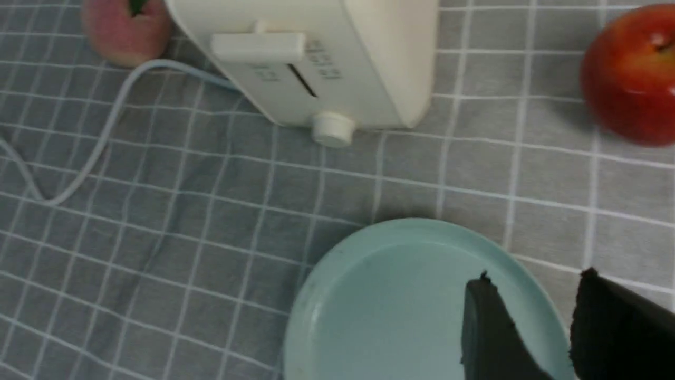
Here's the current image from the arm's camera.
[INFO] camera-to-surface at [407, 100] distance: 31.5 centimetres
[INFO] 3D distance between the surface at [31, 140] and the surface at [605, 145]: 57.2 centimetres
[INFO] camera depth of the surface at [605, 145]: 32.2 centimetres
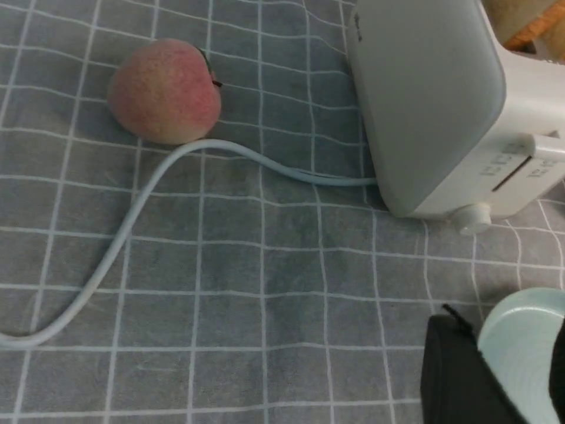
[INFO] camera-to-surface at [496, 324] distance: 44.5 centimetres
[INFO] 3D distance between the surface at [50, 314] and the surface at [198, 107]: 16.8 centimetres
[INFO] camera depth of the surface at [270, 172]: 43.8 centimetres
